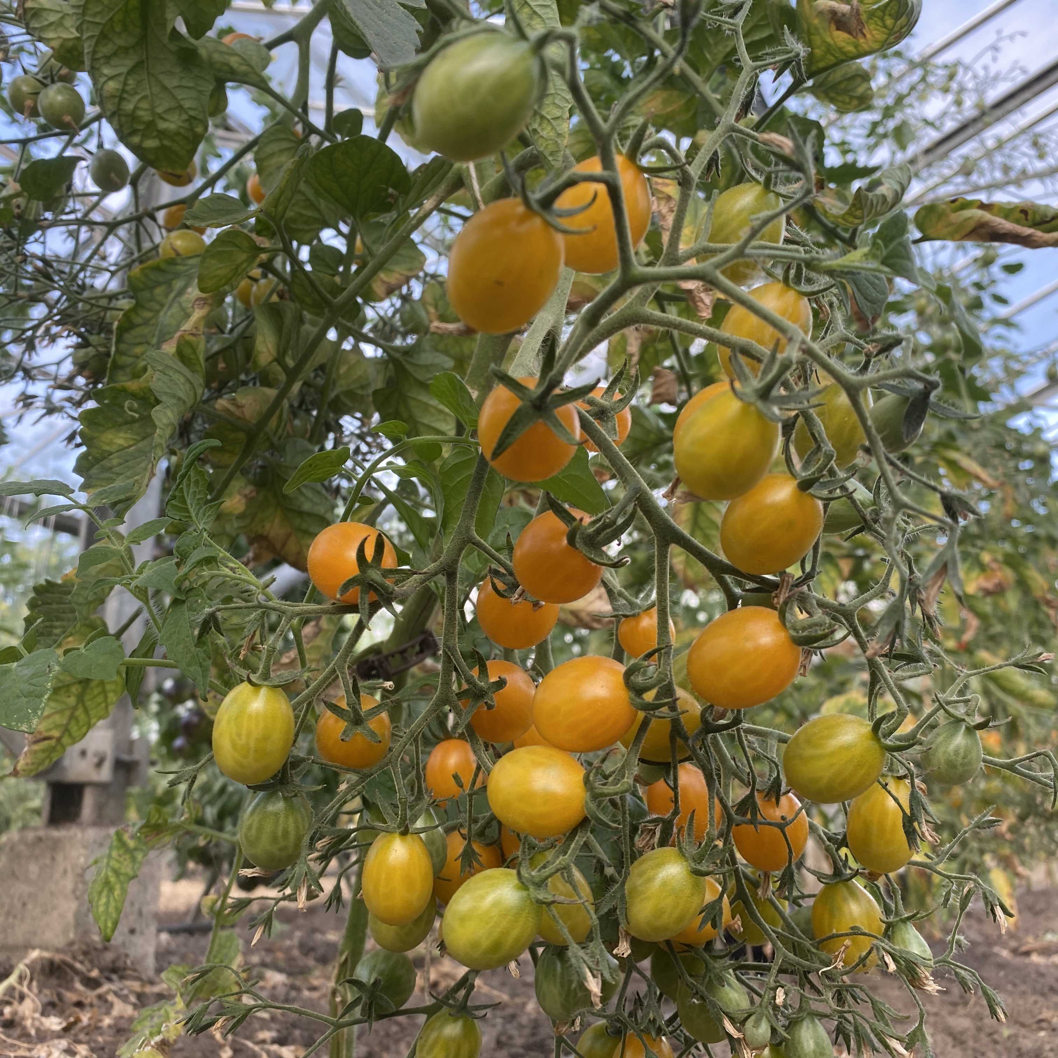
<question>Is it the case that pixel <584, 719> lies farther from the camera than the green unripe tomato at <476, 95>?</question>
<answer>Yes.</answer>
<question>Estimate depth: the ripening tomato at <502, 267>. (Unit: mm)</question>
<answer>281</answer>
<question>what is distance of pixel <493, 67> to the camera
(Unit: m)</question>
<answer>0.255</answer>
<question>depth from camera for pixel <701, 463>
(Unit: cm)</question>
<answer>30.4</answer>
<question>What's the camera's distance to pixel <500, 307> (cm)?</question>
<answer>28.8</answer>
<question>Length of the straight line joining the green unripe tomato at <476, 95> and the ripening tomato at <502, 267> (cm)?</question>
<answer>3.9</answer>
